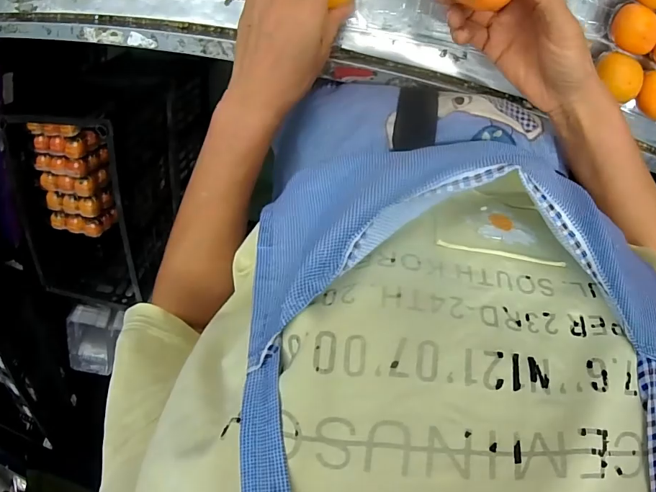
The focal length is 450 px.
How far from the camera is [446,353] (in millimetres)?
154

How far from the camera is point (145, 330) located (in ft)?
0.887

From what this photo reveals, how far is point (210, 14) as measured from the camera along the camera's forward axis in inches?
14.85

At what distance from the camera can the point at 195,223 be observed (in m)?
0.328

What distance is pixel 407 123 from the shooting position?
30.9cm

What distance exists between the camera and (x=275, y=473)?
144 millimetres

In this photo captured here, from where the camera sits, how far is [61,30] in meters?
0.368

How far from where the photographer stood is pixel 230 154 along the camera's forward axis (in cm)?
31.0

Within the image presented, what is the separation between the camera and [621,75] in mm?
318

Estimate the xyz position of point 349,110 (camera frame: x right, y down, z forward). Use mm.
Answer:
(15, -107, 341)
